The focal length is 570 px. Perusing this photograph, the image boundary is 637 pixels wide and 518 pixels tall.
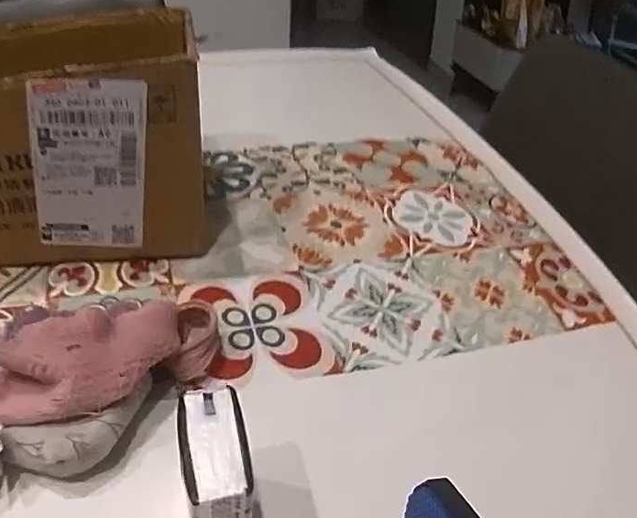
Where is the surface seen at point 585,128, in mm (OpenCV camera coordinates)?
(302, -146, 568)

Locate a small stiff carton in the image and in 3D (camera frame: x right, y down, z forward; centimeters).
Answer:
(218, 475), at (-3.5, 8.1, 19.8)

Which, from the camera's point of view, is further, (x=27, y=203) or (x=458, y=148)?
(x=458, y=148)

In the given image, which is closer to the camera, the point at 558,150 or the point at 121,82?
the point at 121,82

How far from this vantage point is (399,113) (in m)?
0.656

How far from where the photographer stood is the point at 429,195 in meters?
0.512

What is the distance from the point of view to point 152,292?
1.217 ft

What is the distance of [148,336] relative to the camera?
11.39 inches

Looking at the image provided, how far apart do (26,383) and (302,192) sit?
0.290 metres

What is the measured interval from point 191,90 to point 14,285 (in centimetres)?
19.1

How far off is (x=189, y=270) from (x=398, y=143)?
0.968 feet

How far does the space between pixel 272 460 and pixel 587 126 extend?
0.499 metres

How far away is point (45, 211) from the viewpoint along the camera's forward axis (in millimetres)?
348

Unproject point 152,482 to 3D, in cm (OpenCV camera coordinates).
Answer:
(-8.1, 11.4, 26.2)

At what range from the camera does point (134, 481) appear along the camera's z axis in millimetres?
261

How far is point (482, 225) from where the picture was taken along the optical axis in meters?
0.487

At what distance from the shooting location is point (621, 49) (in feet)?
8.437

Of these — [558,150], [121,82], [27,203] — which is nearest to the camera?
[121,82]
